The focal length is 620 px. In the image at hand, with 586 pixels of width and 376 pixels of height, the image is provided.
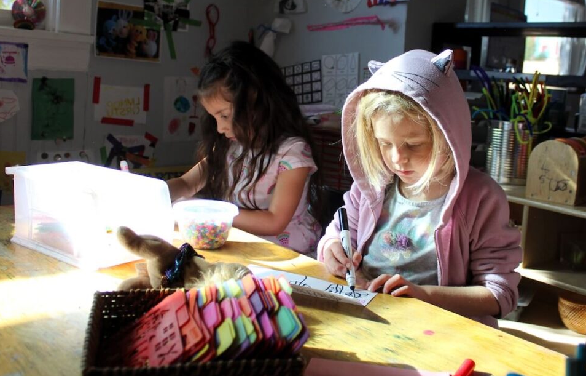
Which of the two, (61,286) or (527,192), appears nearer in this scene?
(61,286)

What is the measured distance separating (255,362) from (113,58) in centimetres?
195

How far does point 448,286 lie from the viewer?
3.89 ft

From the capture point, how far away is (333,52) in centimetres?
253

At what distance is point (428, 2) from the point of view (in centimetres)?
236

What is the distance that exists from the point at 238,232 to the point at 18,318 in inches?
24.4

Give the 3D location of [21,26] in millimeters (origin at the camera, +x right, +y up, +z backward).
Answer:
(-912, 542, -2071)

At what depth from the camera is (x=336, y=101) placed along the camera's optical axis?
253 centimetres

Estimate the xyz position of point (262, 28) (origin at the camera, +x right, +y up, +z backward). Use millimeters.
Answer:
(-136, 715, -2766)

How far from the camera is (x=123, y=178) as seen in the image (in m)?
1.28

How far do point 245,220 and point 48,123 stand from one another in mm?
958

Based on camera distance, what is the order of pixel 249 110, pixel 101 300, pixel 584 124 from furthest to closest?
pixel 584 124 > pixel 249 110 > pixel 101 300

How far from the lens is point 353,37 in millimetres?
2447

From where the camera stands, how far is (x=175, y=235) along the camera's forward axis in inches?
53.7

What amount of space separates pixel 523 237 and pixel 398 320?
118 cm

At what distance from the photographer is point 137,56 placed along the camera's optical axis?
7.89 feet

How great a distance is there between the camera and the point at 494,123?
2113 mm

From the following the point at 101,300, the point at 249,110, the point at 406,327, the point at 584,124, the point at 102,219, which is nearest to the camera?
the point at 101,300

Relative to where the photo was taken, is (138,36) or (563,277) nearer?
(563,277)

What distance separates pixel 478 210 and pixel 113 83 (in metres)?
1.62

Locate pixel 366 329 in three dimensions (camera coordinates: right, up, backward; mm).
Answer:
(108, -208, -913)

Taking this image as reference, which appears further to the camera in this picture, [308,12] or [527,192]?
[308,12]

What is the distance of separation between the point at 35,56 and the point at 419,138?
1515 mm
